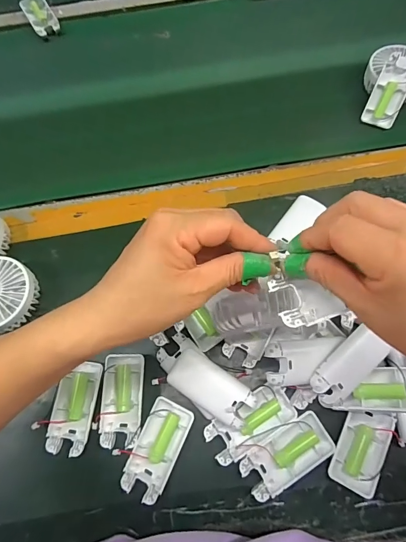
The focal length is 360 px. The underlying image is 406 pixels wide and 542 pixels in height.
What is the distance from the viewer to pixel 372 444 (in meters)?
0.372

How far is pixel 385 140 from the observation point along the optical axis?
506 millimetres

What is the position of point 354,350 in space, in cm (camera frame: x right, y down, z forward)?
(15.3, 8.0, 36.3)

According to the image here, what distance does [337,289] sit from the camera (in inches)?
8.69

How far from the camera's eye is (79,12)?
616mm

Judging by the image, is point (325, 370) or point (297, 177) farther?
point (297, 177)

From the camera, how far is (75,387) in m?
0.409

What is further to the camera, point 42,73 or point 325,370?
point 42,73

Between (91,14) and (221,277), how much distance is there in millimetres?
635

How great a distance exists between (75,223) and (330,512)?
43.8 centimetres

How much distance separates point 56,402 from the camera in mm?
407

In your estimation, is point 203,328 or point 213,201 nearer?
point 203,328

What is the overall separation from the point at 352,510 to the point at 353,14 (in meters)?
0.702

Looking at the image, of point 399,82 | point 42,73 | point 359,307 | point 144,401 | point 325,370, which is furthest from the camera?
point 42,73

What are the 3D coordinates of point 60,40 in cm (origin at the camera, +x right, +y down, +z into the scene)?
(-25.6, -41.2, 62.1)

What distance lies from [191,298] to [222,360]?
214 millimetres

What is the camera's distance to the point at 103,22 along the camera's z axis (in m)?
0.614

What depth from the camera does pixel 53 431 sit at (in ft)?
1.321

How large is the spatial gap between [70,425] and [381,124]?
57.0 cm

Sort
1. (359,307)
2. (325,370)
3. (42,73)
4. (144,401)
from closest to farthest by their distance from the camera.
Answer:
1. (359,307)
2. (325,370)
3. (144,401)
4. (42,73)

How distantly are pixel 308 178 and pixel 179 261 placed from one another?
1.083 ft

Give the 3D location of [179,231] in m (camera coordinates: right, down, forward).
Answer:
(-0.014, -0.024, 0.210)

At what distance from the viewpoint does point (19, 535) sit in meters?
0.379
